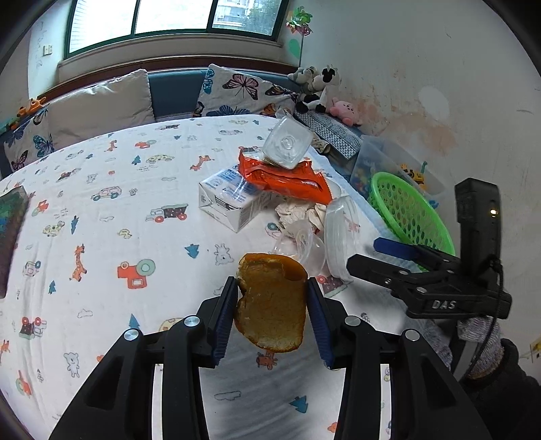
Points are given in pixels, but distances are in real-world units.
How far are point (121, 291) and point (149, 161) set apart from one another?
0.236m

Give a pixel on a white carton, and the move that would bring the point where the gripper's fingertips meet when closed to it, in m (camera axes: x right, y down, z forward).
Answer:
(230, 200), offset (-0.043, -0.067, 0.091)

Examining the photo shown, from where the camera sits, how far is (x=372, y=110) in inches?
38.97

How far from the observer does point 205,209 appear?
253 millimetres

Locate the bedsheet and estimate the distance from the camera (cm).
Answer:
[112, 216], 21.7 cm

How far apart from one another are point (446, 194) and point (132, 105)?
1606 mm

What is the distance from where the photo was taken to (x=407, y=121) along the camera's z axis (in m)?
0.820

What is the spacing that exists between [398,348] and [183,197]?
0.926 ft

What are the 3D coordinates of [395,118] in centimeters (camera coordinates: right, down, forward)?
(69.7, -61.8, 88.0)

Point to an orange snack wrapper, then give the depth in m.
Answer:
(287, 178), 0.222 m

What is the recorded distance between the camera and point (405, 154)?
0.890m

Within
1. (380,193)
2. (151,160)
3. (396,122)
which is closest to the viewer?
(151,160)

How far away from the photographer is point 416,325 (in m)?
0.207

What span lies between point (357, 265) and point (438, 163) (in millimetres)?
1031

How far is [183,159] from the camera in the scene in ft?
1.063

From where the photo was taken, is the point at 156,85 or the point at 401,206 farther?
the point at 156,85

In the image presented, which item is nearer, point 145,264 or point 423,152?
point 145,264

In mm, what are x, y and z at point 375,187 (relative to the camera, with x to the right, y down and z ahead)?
(203, -82, 357)

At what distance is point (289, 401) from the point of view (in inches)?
5.36

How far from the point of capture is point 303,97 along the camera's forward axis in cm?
118.6
